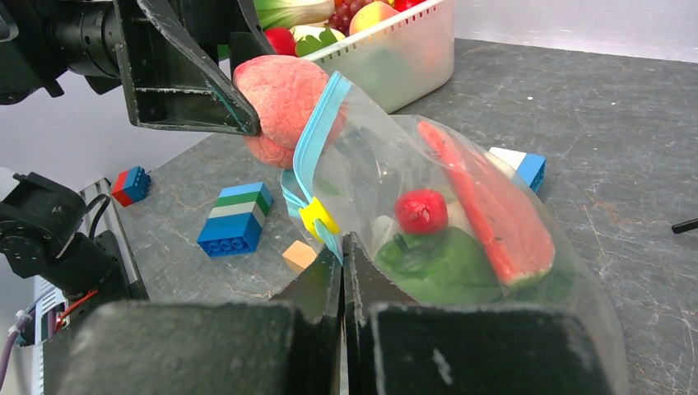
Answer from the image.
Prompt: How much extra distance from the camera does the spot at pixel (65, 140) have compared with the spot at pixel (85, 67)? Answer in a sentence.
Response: In this image, the spot at pixel (65, 140) is behind the spot at pixel (85, 67) by roughly 36.7 cm.

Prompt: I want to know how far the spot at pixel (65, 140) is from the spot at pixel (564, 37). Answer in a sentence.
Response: The distance from the spot at pixel (65, 140) to the spot at pixel (564, 37) is 89.0 cm.

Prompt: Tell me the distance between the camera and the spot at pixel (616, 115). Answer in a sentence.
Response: Along the camera's viewing axis, the spot at pixel (616, 115) is 42.8 cm out.

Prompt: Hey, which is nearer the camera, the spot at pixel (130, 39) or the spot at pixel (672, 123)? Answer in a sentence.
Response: Comparing the spot at pixel (130, 39) and the spot at pixel (672, 123), the smaller distance from the camera belongs to the spot at pixel (130, 39).

